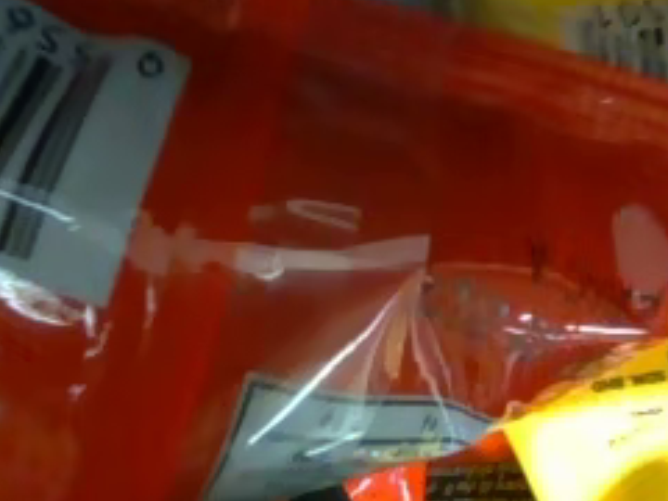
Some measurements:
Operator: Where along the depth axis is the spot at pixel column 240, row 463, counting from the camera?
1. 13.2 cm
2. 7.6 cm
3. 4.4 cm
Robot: 2
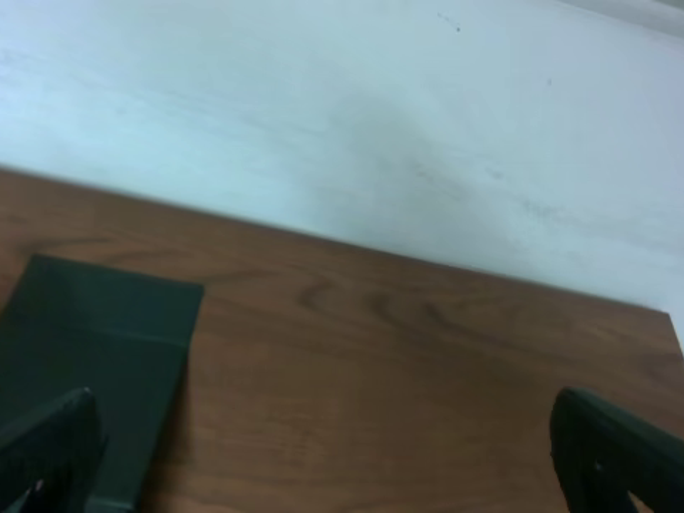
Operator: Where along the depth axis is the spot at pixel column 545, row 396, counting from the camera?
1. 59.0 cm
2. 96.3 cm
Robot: 1
